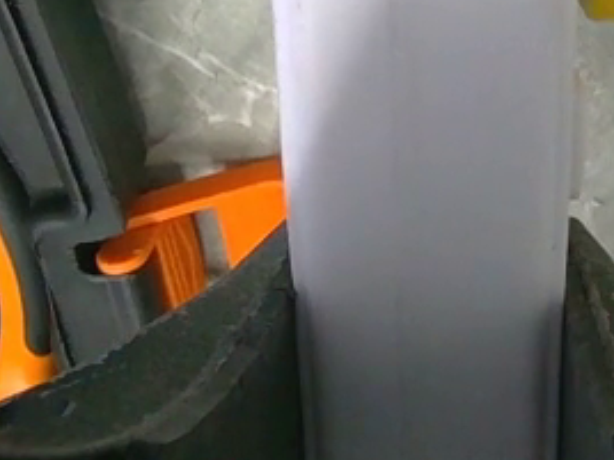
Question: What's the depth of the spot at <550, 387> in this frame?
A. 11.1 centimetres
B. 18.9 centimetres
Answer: A. 11.1 centimetres

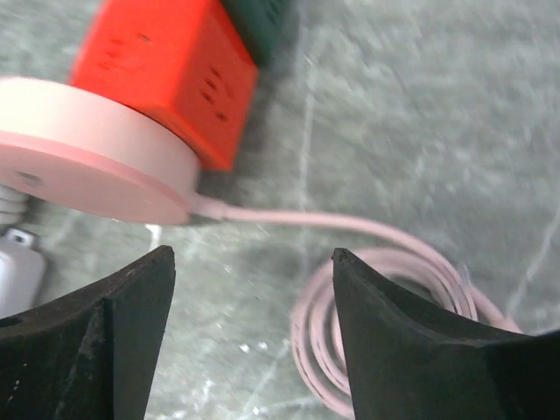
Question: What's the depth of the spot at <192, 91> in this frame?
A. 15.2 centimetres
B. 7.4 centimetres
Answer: A. 15.2 centimetres

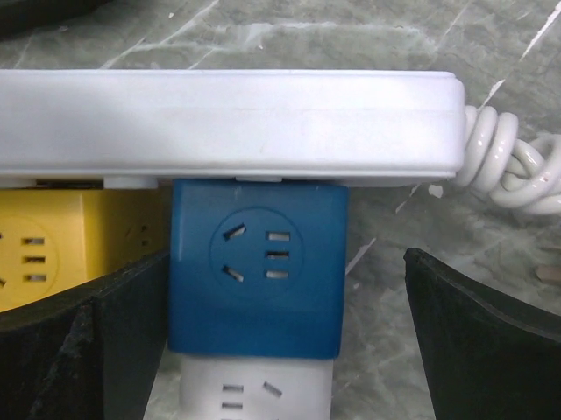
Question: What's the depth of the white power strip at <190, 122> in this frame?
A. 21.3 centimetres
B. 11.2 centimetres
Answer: B. 11.2 centimetres

